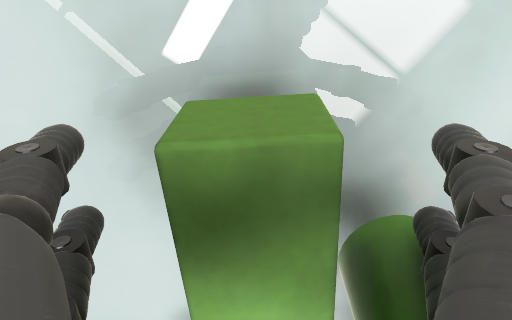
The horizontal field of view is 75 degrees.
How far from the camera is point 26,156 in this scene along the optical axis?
0.096 m

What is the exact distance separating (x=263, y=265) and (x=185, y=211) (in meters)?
0.035

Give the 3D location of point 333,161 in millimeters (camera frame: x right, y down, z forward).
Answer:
(23, 0, 101)

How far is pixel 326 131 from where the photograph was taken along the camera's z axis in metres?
0.100

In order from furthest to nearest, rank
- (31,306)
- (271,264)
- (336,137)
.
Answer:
(271,264) → (336,137) → (31,306)

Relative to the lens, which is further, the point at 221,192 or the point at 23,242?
the point at 221,192

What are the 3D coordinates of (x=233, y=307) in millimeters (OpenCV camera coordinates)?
(-9, 57, 129)

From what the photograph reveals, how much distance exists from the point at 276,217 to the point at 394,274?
6.5 cm

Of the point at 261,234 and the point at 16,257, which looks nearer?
the point at 16,257

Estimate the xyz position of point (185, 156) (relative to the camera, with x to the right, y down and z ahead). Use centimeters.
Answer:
(-2.1, -0.1, 10.0)

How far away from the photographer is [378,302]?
135 millimetres

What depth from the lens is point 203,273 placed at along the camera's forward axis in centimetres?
12.1

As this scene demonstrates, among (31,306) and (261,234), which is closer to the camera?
(31,306)

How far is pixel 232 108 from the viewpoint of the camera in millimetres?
127

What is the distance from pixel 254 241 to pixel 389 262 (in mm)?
68

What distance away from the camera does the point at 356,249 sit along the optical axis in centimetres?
16.5

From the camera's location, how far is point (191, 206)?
0.108m

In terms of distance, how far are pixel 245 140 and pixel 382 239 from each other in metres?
0.096

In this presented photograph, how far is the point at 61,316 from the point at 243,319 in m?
0.091

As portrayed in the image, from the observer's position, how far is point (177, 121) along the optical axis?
0.117m

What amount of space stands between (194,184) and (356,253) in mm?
98

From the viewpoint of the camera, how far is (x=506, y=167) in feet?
0.294

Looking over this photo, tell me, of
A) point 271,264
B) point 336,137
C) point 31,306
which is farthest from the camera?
point 271,264
